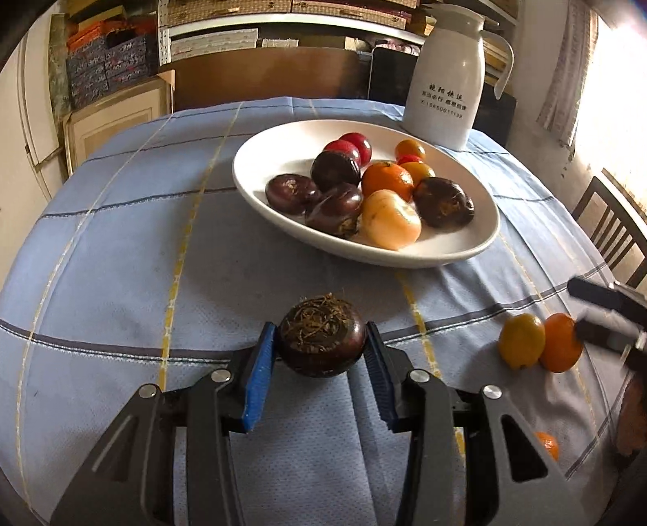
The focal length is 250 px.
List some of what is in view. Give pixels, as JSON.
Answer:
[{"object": "water chestnut", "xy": [323, 341]}, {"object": "white bowl", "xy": [258, 194]}]

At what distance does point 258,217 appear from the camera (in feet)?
0.669

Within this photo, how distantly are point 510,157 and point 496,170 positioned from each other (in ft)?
0.411

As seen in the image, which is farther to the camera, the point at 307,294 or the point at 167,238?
the point at 167,238

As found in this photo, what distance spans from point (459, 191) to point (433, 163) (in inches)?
4.73

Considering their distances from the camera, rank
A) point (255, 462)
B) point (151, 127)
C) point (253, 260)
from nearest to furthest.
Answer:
point (255, 462)
point (253, 260)
point (151, 127)

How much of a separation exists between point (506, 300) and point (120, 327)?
29.4 cm

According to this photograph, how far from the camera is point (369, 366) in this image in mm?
103

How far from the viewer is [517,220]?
10.22 inches

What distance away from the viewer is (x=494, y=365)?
131mm

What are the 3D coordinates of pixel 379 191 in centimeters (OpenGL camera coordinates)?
(3.8, 4.8, -16.2)

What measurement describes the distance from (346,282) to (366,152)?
6.00 inches

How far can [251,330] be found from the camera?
138mm

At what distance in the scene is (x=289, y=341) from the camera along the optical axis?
106 mm

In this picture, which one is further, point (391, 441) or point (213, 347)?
point (213, 347)

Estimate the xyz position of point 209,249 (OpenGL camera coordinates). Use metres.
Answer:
(-0.085, 0.010, -0.175)

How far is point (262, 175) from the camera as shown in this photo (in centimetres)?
21.9

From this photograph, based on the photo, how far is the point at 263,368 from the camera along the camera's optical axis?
0.291ft
